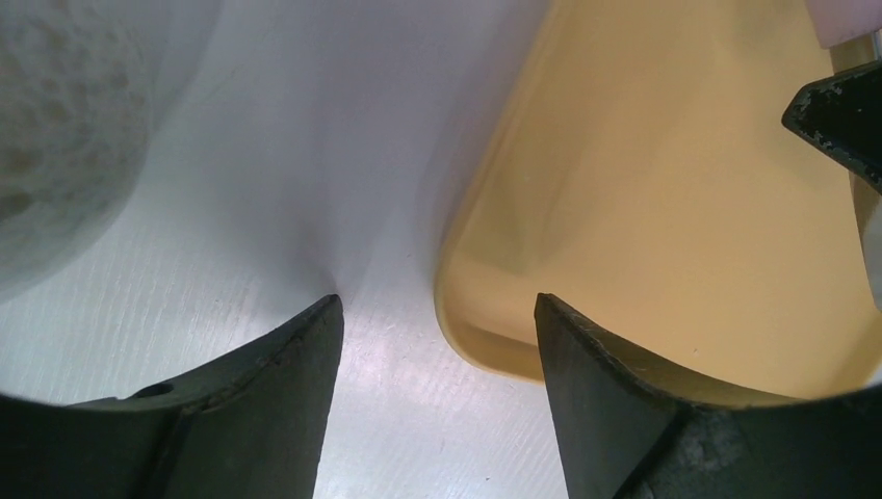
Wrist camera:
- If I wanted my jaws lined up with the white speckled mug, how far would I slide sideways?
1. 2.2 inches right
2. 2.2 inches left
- 2
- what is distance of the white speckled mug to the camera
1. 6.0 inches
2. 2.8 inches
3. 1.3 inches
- 2
